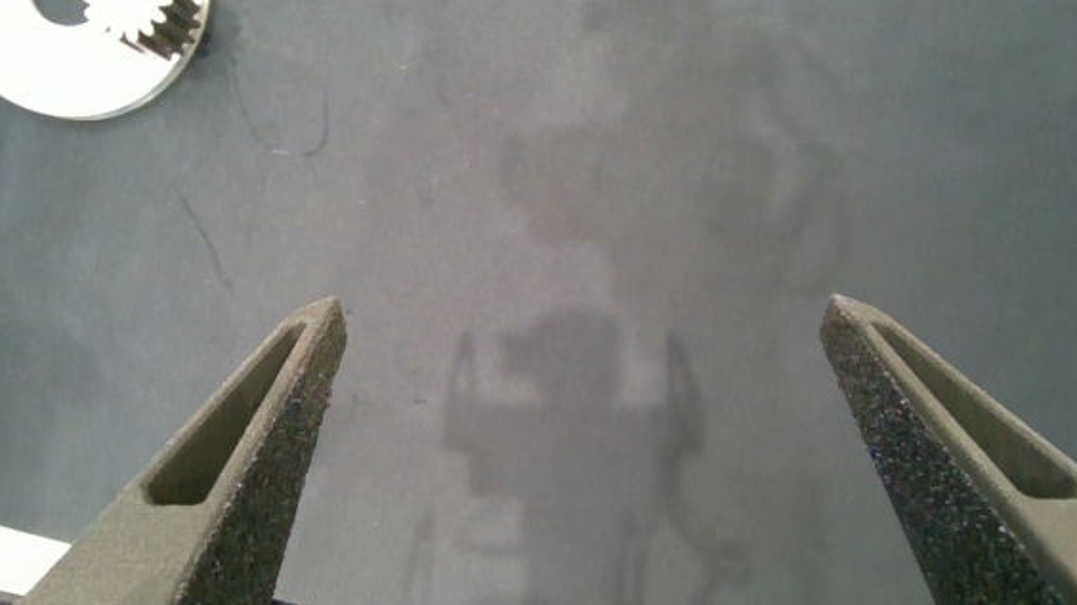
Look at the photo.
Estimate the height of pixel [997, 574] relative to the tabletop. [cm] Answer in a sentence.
It's 24.7cm up.

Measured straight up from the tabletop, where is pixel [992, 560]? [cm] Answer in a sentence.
It's 24.7cm up.

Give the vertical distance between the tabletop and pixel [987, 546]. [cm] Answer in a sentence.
Its height is 24.6cm.

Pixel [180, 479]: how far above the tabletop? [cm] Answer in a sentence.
It's 24.5cm up.

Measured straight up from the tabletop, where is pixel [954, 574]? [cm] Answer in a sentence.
Its height is 23.9cm.

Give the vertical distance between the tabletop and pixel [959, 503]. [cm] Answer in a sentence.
It's 24.0cm up.

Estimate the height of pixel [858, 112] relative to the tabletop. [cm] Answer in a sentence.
It's 0.0cm up.

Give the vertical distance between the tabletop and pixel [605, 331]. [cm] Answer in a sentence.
It's 0.0cm up.

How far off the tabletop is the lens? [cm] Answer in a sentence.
It's 32.5cm up.

